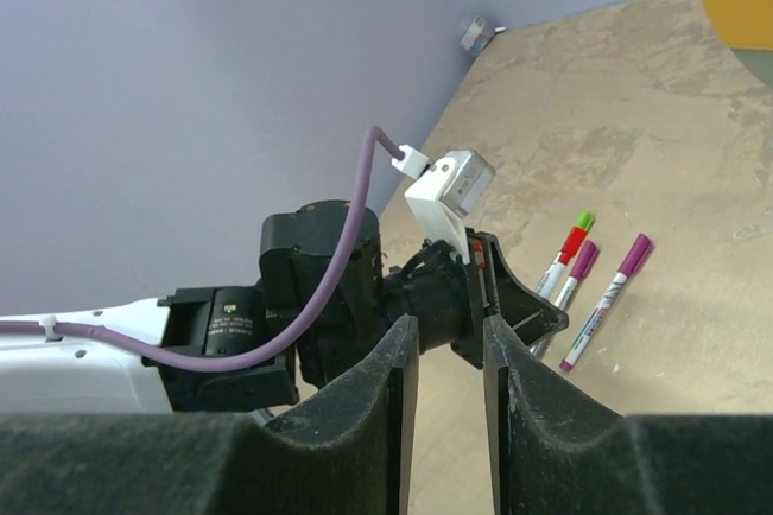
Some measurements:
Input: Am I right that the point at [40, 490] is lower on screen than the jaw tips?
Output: Yes.
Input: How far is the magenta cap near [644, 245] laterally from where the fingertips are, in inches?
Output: Should be 6.7 in right.
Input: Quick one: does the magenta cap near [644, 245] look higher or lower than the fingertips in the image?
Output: In the image, the magenta cap near [644, 245] appears higher than the fingertips.
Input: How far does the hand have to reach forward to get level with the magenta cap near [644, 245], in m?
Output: 0.222 m along the approach axis.
